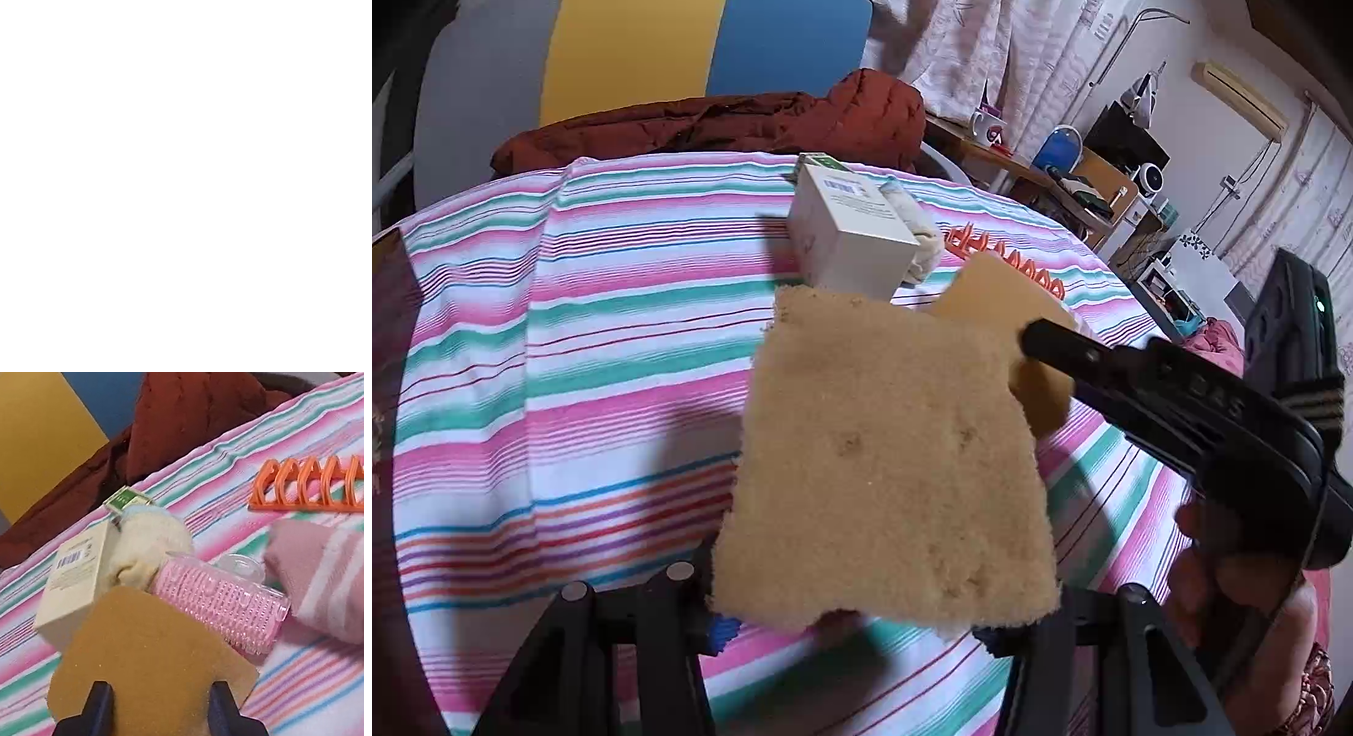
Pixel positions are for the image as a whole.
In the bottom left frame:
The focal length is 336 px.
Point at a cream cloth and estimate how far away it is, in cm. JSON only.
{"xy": [149, 542], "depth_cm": 20.2}
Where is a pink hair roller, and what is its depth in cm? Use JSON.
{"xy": [220, 602], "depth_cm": 15.9}
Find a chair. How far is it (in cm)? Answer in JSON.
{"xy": [30, 417], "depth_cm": 76.9}
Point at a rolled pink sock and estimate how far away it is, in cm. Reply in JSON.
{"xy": [351, 586], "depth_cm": 12.3}
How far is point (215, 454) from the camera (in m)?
0.35
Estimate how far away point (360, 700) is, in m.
0.12
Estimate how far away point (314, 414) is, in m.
0.31
